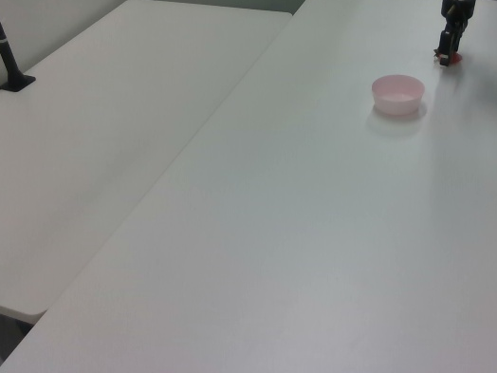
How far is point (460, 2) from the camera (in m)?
1.35
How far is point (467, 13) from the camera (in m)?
1.35
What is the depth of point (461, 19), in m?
1.35
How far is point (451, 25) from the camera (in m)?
1.37
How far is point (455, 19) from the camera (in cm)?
135.6
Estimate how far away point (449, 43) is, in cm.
136.5
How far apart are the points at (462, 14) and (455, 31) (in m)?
0.05
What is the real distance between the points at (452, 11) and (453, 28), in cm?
4.2
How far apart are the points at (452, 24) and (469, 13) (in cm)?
4.4
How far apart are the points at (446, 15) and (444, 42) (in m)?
0.06
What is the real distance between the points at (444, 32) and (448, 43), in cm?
2.7
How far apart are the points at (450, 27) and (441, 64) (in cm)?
9.6
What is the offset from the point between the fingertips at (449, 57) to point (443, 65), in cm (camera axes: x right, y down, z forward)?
-2.4, 2.4, -3.5
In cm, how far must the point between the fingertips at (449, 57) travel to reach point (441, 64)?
5.0
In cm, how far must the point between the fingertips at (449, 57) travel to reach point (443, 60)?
5.4
